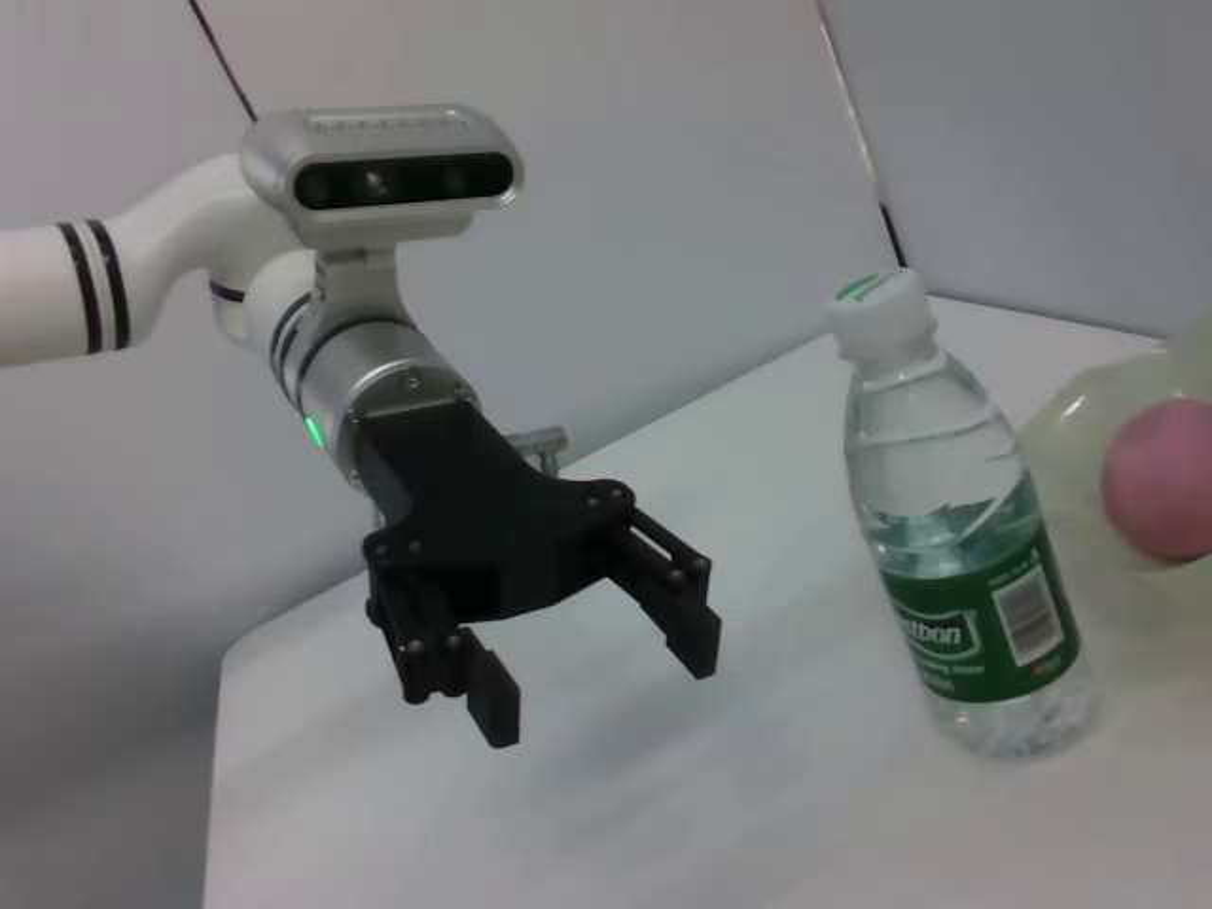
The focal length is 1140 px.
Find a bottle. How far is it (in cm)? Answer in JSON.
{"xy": [944, 500], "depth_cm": 37.6}
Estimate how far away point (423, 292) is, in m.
0.830
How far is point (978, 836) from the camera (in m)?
0.390
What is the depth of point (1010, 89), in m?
0.685
